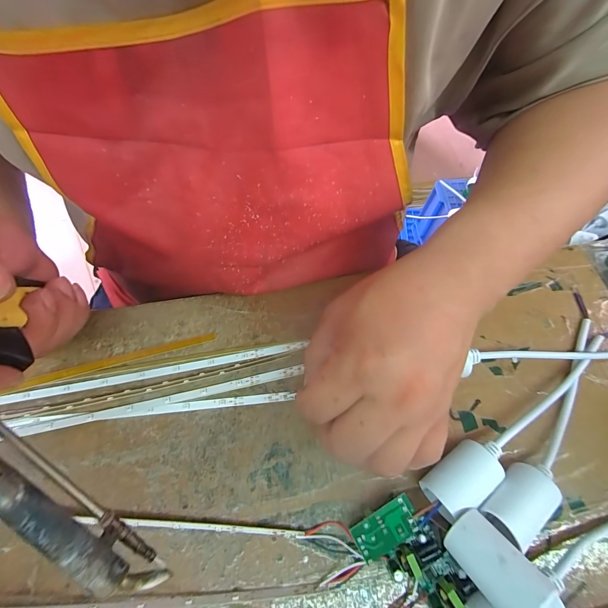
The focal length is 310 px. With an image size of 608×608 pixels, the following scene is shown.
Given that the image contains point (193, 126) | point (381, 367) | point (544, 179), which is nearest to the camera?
point (381, 367)

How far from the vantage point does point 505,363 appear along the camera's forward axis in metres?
0.236

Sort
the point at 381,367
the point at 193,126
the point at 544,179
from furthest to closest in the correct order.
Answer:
the point at 544,179 → the point at 193,126 → the point at 381,367

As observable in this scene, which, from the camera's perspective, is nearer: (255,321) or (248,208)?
(248,208)

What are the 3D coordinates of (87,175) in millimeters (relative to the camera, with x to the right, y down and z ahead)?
(-139, -82, 196)

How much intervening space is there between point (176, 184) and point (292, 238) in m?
0.081

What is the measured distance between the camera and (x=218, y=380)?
228 mm

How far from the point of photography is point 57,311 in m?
0.195

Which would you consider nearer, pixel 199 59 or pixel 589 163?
pixel 199 59

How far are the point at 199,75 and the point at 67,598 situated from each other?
0.296 m

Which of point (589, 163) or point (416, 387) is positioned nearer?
point (416, 387)

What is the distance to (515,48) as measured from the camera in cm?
19.5

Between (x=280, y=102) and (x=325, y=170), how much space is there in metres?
0.047

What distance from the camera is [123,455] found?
20.5 cm

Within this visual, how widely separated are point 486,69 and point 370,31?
0.394 feet

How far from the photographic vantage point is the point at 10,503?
0.370 ft

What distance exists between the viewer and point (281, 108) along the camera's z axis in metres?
0.155

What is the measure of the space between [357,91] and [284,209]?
73 mm

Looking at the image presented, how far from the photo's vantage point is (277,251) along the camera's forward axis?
210 mm

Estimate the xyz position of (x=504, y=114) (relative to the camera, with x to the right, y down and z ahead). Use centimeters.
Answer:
(15.6, -14.8, 23.9)

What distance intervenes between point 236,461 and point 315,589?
0.083 meters

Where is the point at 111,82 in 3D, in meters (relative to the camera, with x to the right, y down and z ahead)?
(-0.104, -0.119, 0.165)

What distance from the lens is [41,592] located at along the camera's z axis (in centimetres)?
17.4
